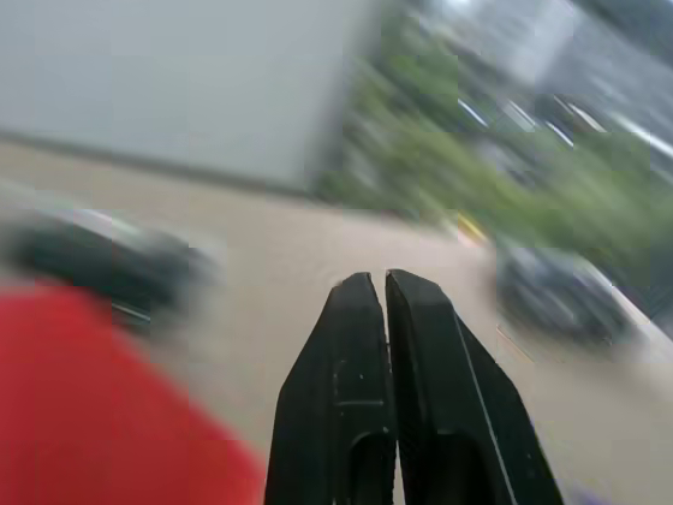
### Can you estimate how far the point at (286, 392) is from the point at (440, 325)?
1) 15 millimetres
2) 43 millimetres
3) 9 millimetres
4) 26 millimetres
4

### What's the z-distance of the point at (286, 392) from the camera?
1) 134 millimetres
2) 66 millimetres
2

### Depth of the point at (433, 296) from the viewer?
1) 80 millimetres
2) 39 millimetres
1

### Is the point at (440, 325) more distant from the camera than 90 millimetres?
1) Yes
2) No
2

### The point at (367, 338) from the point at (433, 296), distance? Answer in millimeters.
15 millimetres

